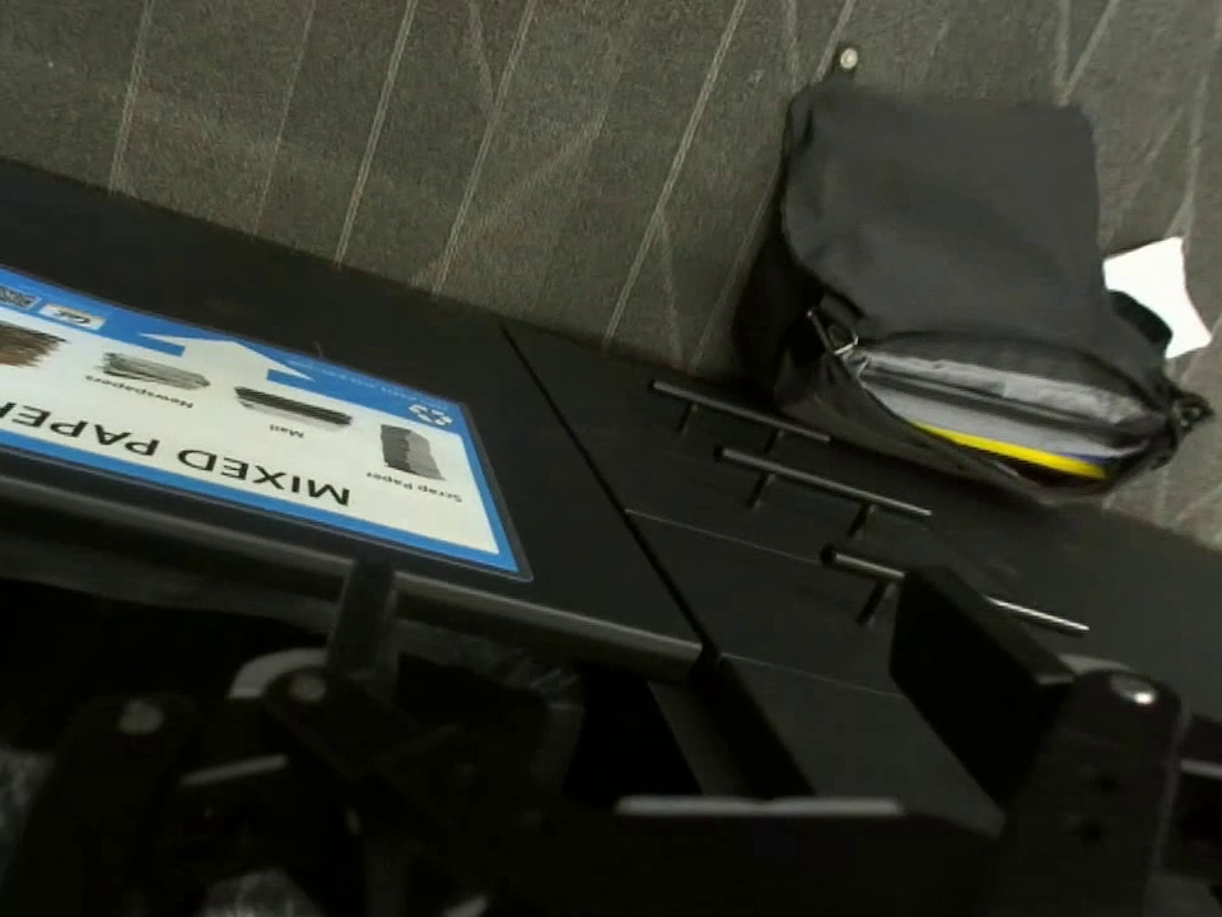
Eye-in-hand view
Give me the width of the dark bag at column 940, row 229, please. A rough figure will do.

48 centimeters, roughly.

